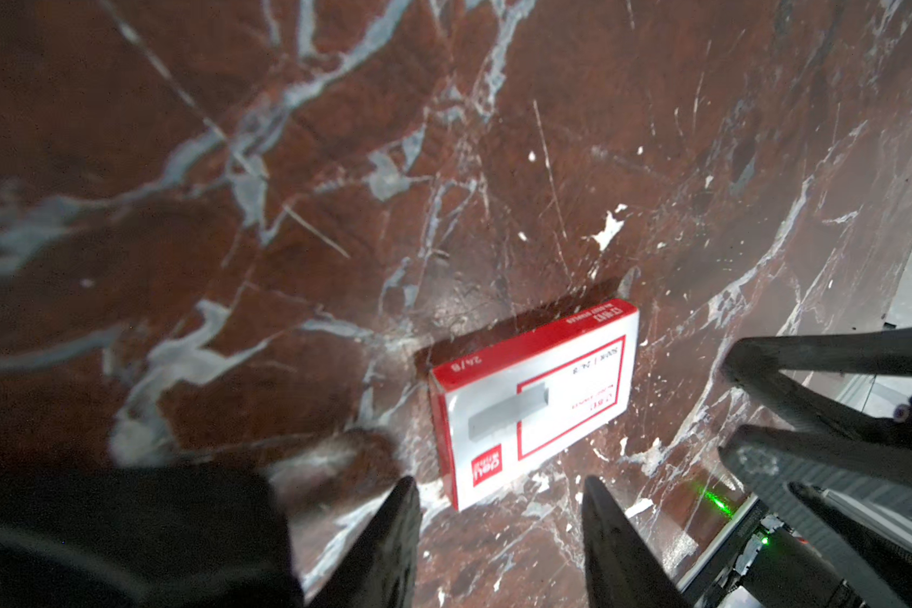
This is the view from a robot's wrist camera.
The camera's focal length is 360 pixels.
the box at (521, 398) horizontal offset from tool tip (mm; count right as positive)	7
depth reading for the box (mm)	100
the box offset above or below gripper aim (wrist camera) (mm; use signs: + is up)	18
